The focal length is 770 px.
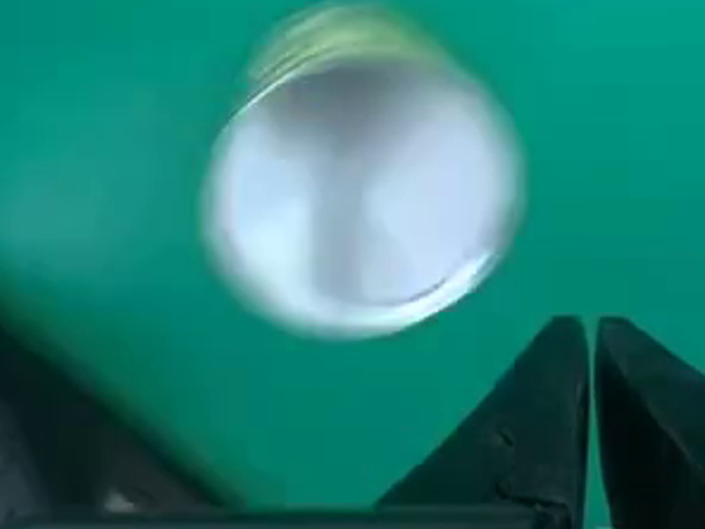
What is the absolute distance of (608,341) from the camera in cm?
9.5

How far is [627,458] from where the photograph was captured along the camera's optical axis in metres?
0.081

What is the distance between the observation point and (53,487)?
26.9cm

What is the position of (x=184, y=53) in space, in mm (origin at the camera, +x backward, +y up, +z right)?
(-257, 67, -52)

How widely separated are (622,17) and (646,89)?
0.093 ft

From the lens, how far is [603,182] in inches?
11.05

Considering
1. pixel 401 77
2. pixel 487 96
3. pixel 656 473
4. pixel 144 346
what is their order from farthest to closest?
pixel 144 346 → pixel 487 96 → pixel 401 77 → pixel 656 473

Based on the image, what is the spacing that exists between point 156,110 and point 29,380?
0.104 meters

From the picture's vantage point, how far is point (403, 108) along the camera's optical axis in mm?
170

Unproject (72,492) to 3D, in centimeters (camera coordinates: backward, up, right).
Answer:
(-28.2, -7.4, -8.8)

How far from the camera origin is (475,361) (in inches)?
12.35

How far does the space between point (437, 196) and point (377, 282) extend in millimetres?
24

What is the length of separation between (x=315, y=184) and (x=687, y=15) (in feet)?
0.535

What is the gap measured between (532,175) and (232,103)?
107mm

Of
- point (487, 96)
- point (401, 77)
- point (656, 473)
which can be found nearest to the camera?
point (656, 473)

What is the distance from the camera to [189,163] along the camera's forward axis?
27.4cm

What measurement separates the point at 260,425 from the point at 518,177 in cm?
14.1

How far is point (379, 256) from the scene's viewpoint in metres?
0.180

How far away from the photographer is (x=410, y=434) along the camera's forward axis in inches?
12.92

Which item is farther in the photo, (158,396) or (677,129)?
(158,396)

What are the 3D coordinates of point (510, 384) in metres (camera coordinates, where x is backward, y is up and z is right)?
(-0.081, -0.013, 0.017)

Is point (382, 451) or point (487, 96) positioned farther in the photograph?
point (382, 451)

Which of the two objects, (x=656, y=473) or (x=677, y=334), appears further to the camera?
(x=677, y=334)
